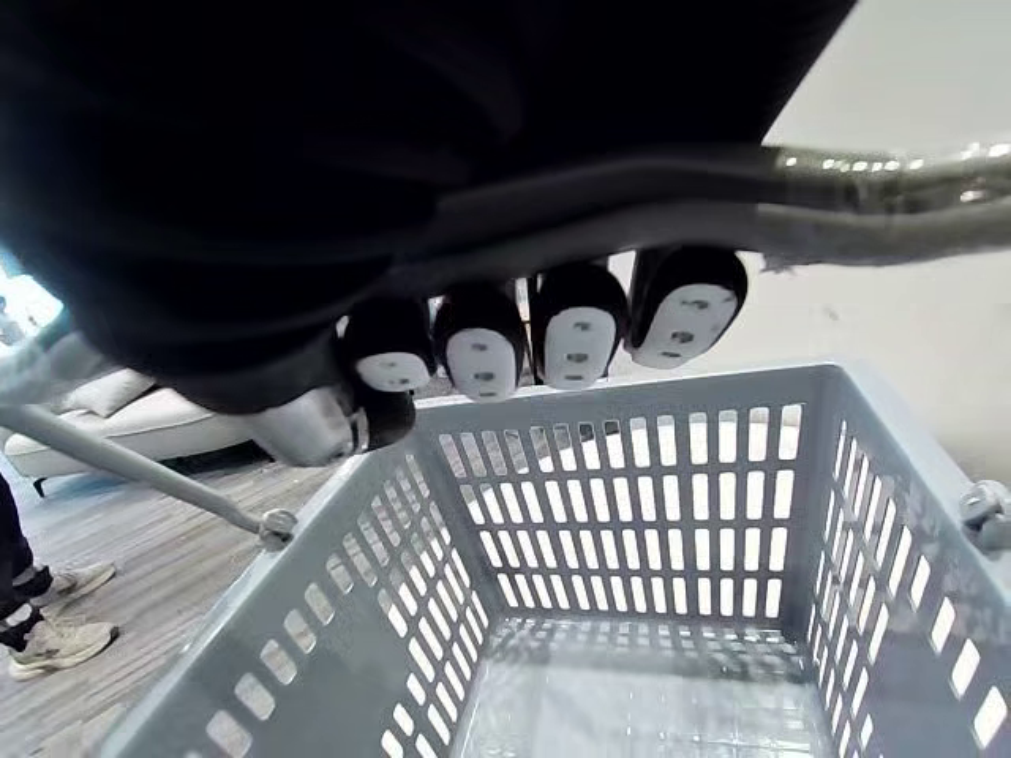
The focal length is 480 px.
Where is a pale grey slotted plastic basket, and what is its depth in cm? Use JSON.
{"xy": [724, 564], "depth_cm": 31.2}
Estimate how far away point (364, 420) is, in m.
0.093
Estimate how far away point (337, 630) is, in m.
0.221
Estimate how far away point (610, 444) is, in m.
0.285
